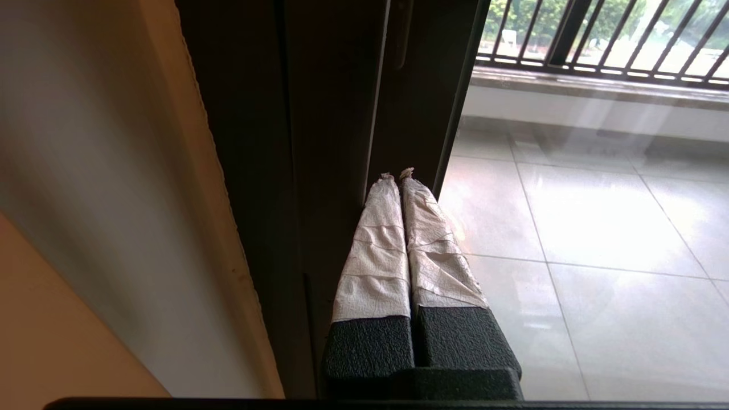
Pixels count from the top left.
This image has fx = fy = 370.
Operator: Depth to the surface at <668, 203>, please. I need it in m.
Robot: 1.520 meters
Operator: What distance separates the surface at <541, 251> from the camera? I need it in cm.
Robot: 131.9 centimeters
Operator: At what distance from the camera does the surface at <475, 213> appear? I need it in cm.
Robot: 141.5 centimeters
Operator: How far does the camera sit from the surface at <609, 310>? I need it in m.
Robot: 1.196 meters
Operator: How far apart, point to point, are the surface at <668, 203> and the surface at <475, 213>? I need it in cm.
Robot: 84.3 centimeters
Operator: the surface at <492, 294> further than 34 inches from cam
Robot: Yes
